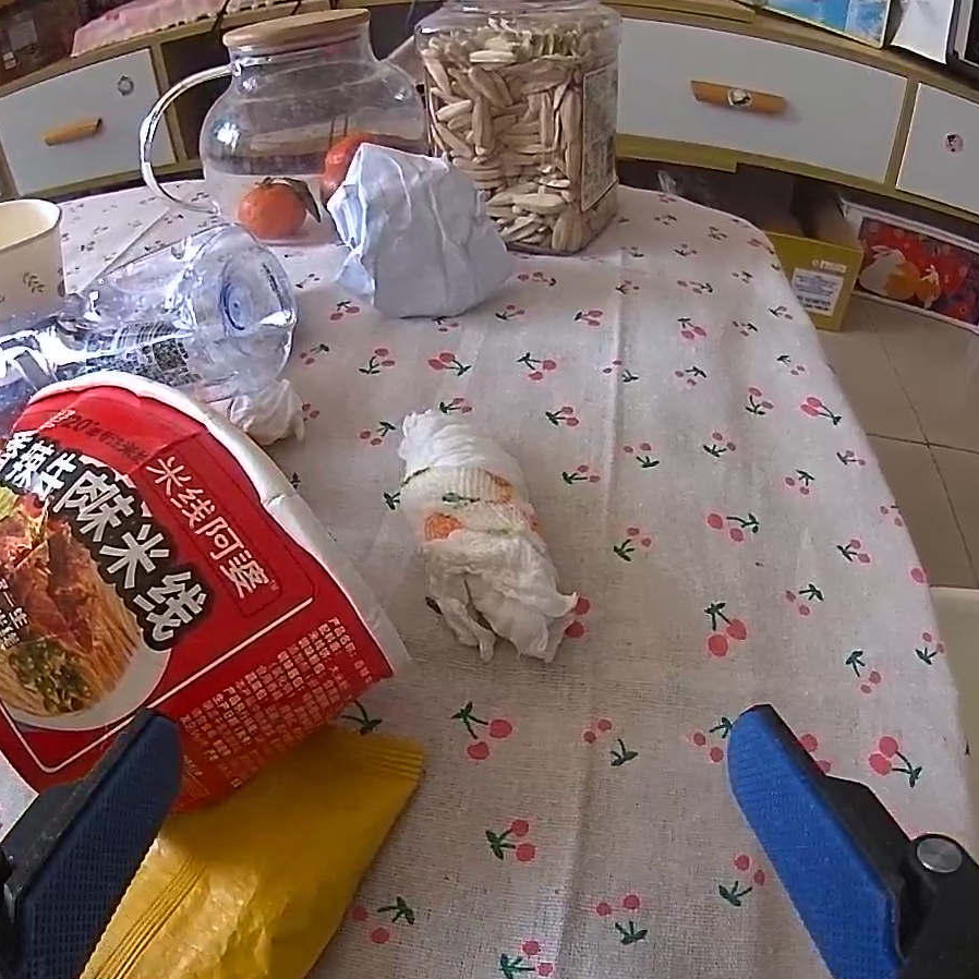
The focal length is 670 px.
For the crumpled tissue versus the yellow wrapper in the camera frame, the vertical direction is up.
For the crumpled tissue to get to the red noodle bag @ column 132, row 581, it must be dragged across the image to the left.
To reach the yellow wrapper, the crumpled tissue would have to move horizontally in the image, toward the left.
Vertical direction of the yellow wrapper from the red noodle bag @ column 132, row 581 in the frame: down
